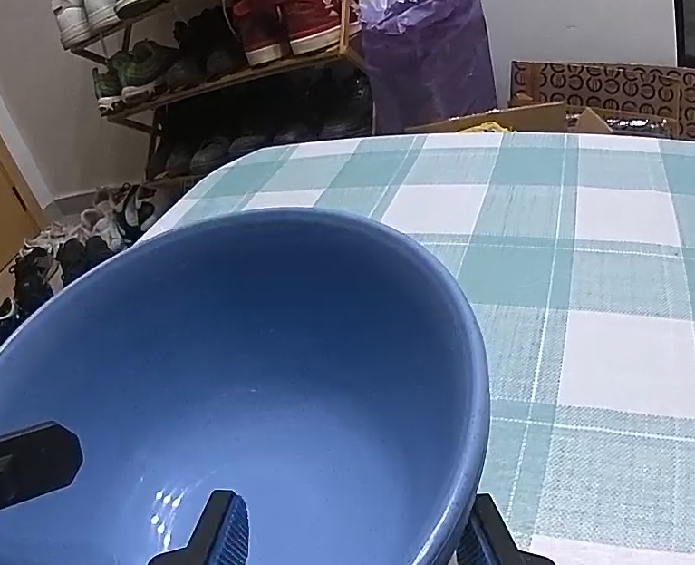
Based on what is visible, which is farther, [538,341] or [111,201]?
[111,201]

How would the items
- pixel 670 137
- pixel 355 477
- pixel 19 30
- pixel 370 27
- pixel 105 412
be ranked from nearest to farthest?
1. pixel 355 477
2. pixel 105 412
3. pixel 370 27
4. pixel 670 137
5. pixel 19 30

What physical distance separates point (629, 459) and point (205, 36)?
1.195m

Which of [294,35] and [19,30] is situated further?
[19,30]

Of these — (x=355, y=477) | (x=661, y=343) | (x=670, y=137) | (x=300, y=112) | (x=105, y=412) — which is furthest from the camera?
(x=300, y=112)

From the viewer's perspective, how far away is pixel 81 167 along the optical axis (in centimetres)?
188.7

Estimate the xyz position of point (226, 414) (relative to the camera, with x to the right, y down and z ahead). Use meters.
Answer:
(-0.047, 0.050, 0.207)

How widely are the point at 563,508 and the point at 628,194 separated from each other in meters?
0.277

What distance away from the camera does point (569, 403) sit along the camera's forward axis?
258 millimetres

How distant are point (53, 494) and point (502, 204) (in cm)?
36.2

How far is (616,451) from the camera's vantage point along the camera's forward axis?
0.228 m

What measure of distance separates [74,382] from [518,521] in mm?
191

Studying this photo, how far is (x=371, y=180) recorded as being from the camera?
0.505m

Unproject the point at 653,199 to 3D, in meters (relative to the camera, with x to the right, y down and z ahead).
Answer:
(0.234, -0.071, 0.381)

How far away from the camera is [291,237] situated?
192mm

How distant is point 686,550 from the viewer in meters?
0.178

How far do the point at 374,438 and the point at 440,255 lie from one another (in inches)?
8.98

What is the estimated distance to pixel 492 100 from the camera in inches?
42.79

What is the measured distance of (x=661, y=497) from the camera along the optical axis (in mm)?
202

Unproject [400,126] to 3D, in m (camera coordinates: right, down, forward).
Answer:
(0.096, -0.287, 0.987)

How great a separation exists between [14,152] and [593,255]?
7.072 feet

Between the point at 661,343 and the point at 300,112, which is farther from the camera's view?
the point at 300,112

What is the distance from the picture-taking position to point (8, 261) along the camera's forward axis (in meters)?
1.873
